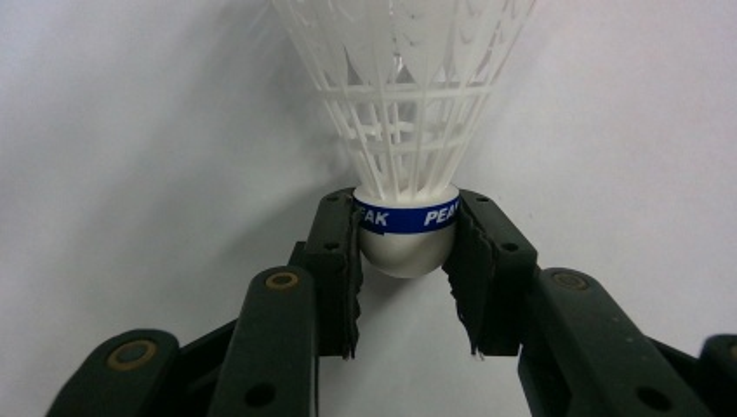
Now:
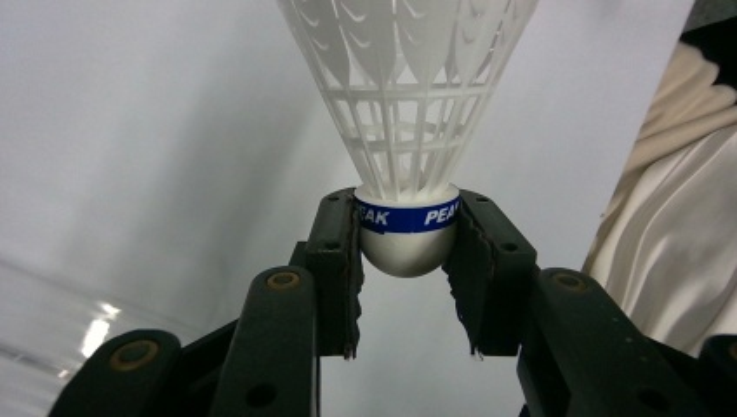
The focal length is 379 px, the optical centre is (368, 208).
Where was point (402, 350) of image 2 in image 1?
out of view
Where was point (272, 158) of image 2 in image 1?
[282, 143]
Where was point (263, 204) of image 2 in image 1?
[243, 231]
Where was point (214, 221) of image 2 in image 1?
[135, 245]
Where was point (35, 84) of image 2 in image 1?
out of view
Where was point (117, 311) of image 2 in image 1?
out of view
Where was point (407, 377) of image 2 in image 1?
out of view
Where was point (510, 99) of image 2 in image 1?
out of view
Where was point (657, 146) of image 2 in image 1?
out of view
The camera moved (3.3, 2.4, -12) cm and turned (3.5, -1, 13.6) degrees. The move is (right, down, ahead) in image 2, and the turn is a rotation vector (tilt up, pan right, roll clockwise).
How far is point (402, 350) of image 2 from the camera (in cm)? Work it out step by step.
Match in image 1: out of view, so can't triangulate
Depth: about 24.1 cm
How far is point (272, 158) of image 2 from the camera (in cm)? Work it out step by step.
Match in image 1: (282, 143)
Lens distortion: small
Corrected for the turn = (282, 143) rotated by (-3.5, 1, -13.6) degrees = (279, 188)
Disparity in y = 188 - 158 = 30 px
Pixels from centre = 188 - 208 = -20 px
Depth = (focal length * move down - pixels from centre * move ahead) / disparity = (379 * 2.4 - (-20) * (-12)) / 30 = (909.6 - 240) / 30 = 669.6 / 30 = 22.3 cm
